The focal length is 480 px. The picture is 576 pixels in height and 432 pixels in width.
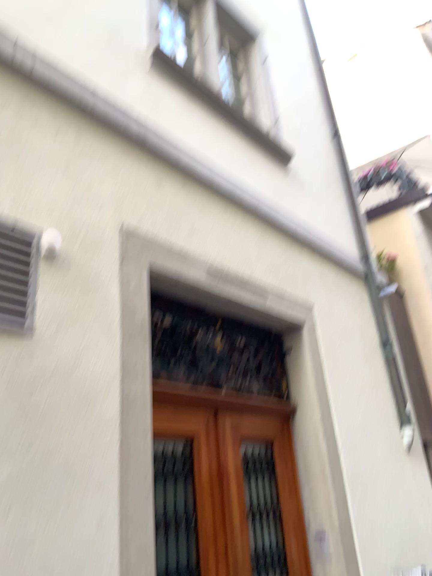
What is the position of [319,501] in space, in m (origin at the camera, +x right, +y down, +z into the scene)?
(0.71, 1.48, 3.31)

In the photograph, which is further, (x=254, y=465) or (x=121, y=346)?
(x=254, y=465)

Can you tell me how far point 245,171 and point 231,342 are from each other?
146 cm

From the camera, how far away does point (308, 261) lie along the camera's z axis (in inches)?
171

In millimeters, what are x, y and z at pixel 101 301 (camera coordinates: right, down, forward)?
(-568, 74, 2369)

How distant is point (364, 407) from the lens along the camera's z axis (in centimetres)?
418

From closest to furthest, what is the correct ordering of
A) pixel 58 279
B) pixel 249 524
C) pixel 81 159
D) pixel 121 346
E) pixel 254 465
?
pixel 58 279
pixel 121 346
pixel 81 159
pixel 249 524
pixel 254 465

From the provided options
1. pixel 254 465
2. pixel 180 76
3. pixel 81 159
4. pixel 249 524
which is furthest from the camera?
pixel 180 76

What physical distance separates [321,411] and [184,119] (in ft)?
7.85

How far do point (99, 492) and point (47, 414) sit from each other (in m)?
0.40

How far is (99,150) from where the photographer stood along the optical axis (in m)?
2.72

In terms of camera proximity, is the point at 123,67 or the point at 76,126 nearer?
the point at 76,126

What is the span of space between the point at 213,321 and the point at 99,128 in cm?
145

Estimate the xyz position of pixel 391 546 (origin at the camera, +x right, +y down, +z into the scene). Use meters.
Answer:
(1.36, 2.03, 3.77)

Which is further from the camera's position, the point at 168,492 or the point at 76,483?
the point at 168,492

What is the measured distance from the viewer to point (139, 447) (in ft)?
7.30

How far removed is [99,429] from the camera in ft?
6.91

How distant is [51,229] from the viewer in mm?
2270

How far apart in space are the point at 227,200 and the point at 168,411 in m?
1.62

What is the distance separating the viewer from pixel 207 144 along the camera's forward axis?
367cm

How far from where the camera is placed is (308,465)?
3.45 m

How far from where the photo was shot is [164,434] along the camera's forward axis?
279 centimetres

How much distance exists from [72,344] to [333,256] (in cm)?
320
